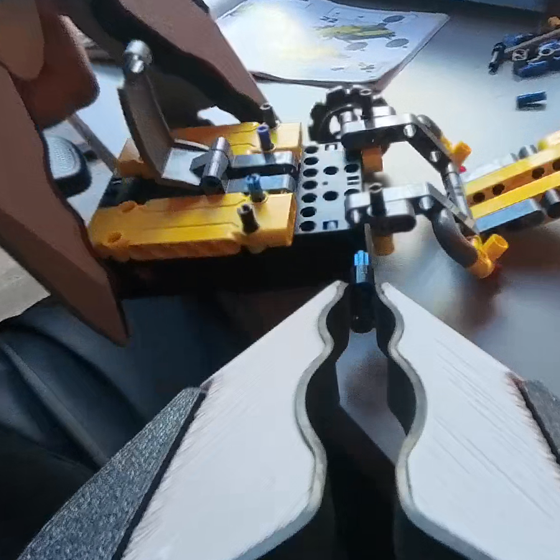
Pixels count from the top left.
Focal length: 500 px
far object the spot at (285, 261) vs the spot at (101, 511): spot at (285, 261)
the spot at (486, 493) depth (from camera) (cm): 6.7
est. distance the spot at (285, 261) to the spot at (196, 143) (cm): 6.4
